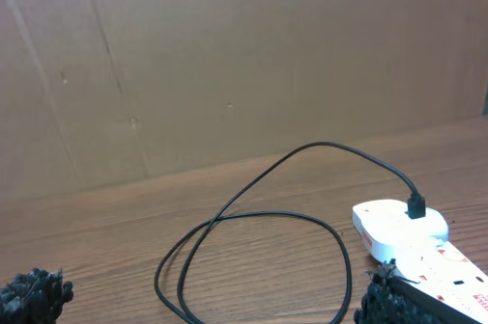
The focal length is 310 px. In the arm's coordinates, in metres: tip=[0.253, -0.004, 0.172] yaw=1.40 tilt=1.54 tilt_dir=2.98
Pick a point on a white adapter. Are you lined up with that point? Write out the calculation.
White adapter: pixel (394, 232)
Spot straight below the gripper: below the image
Gap right in the image ~ 0.140 m
Gap up in the image ~ 0.167 m
Image right, in the arm's axes = (cos(yaw), sin(yaw)) = (cos(1.40), sin(1.40)) = (0.170, 0.985)
Image up, in the arm's axes = (-sin(yaw), cos(yaw)) = (-0.985, 0.170)
Move = gap right * image right + gap up * image up = 0.140 * (0.170, 0.985) + 0.167 * (-0.985, 0.170) = (-0.141, 0.166) m
Goal = tip + move = (0.253, -0.004) + (-0.141, 0.166) = (0.112, 0.162) m
Length of the move = sqrt((-0.141)**2 + 0.166**2) = 0.218 m
Lined up (within 0.02 m)? 0.218 >= 0.02, so no
